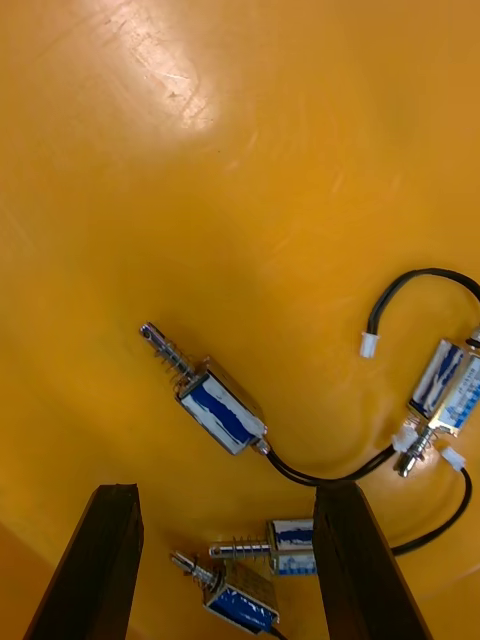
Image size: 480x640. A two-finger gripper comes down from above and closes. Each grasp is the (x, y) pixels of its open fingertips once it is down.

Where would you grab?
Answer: [[159, 414], [239, 342]]

